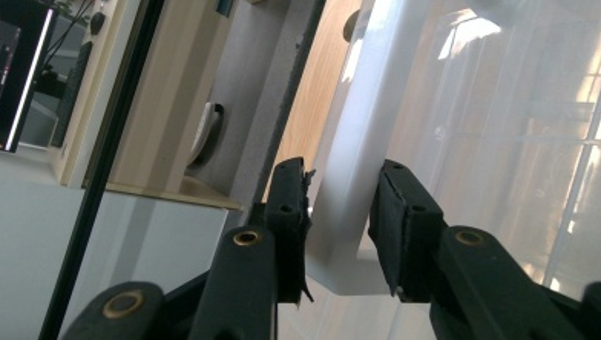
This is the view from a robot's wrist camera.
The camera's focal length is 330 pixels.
Looking through the camera, the spot at pixel (243,317) is about 5.3 cm away.
The camera's distance to the spot at pixel (233,215) comes out to 157.8 cm.
The spot at pixel (333,22) lies at roughly 49.3 cm from the camera.
Straight-line distance, the spot at pixel (57,181) to the spot at pixel (333,22): 114.7 cm.
Comparing the spot at pixel (350,184) and the spot at pixel (272,23), the smaller distance from the camera belongs to the spot at pixel (350,184).
In the real scene, the spot at pixel (350,184) and the spot at pixel (269,6) are separated by 195.0 cm, point to point.
From the lens, the spot at pixel (269,6) is about 181.4 cm away.
In camera coordinates, the spot at pixel (57,181) has a depth of 116.0 cm.
